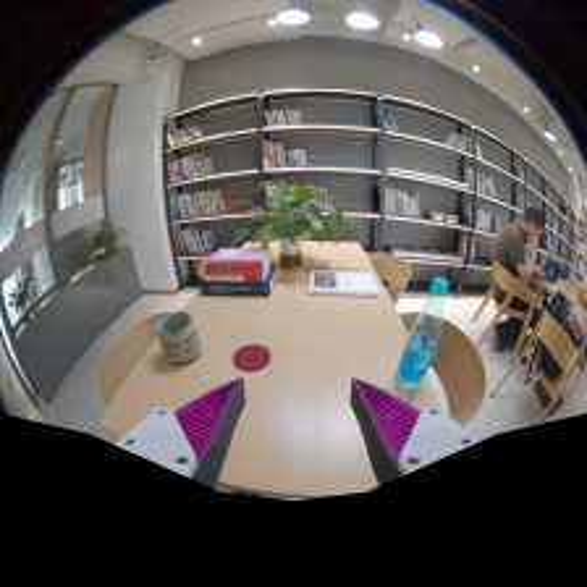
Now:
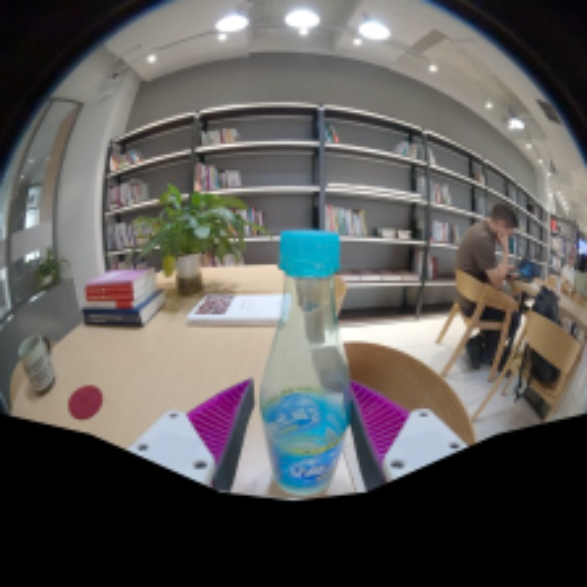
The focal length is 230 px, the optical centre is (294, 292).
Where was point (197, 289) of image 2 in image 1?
[298, 264]
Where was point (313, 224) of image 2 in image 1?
[373, 202]
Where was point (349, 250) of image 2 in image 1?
[403, 228]
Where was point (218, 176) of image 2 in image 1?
[286, 154]
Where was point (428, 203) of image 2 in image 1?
[474, 193]
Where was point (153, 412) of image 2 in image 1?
[317, 354]
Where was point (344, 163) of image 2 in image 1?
[401, 149]
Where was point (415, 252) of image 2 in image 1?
[460, 236]
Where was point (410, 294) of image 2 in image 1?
[453, 274]
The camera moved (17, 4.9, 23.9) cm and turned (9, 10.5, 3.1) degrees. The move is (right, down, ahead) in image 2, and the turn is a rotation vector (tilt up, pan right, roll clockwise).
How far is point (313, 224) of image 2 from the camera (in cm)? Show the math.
In image 1: (373, 202)
Lens distortion: too large to triangulate
Depth ≈ 210.3 cm
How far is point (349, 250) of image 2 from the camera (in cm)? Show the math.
In image 1: (403, 228)
Lens distortion: too large to triangulate
Depth ≈ 225.7 cm
